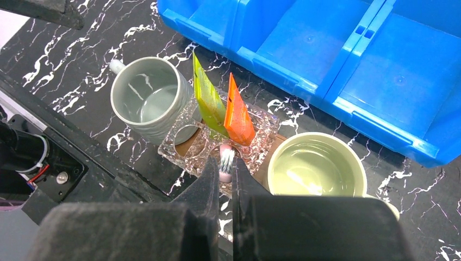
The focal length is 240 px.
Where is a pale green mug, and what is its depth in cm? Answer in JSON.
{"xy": [316, 167], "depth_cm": 29.9}
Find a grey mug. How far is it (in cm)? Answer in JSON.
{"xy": [153, 91], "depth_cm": 36.0}
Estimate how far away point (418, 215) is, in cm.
29.9
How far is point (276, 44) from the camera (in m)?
0.401
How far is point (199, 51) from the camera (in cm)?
42.3
